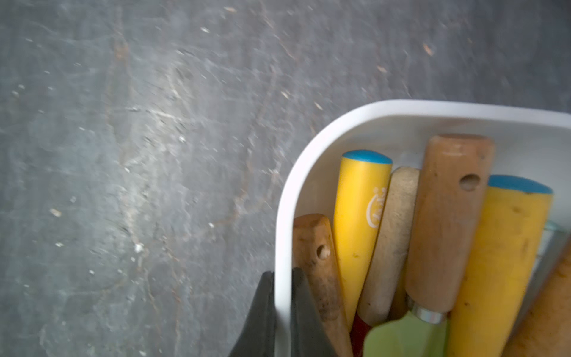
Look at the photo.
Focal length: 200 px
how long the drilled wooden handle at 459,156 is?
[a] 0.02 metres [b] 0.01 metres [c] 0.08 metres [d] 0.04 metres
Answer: c
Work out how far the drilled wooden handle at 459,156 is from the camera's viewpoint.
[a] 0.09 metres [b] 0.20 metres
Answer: a
